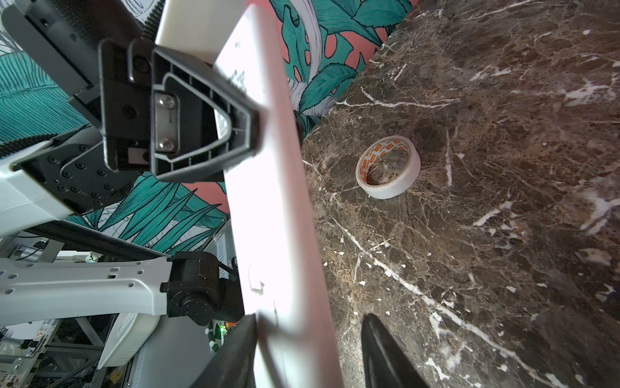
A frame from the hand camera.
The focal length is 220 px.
Please estimate how far the white tape roll located at 387,166 lies ahead of the gripper tips along its pointing axis. Roughly is fine.
0.27 m

What left-right shift would put the TCP in line with the white tape roll located at 387,166? Roughly is fine.
right by 0.13 m

In its own camera frame, must the tool tip rise or drop to point straight at the remote located at 271,201?
up

Left or right of the claw is the remote located at 271,201?
left

